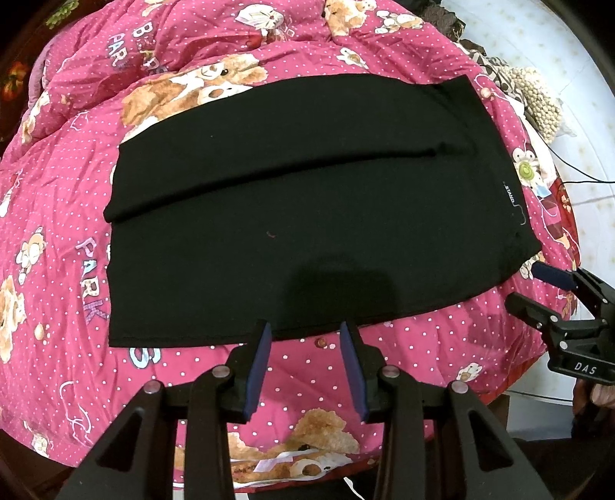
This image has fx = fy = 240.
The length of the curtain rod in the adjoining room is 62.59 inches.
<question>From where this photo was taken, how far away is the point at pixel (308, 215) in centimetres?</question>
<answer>Roughly 22.8 cm.</answer>
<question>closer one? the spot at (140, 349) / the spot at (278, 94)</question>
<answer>The spot at (140, 349).</answer>
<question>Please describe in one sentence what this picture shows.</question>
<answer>A dark piece of fabric lies partly folded on a pink, patterned bed covering, with black gripper fingers in the foreground and another robotic gripper at the right.</answer>
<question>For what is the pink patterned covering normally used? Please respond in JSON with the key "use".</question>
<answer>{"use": "covering a bed"}</answer>
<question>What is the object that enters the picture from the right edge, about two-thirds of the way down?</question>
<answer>A black robotic gripper</answer>
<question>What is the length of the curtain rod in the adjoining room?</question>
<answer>The curtain rod in the adjoining room is 62.59 inches long.</answer>
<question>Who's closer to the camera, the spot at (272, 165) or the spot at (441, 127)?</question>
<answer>The spot at (272, 165).</answer>
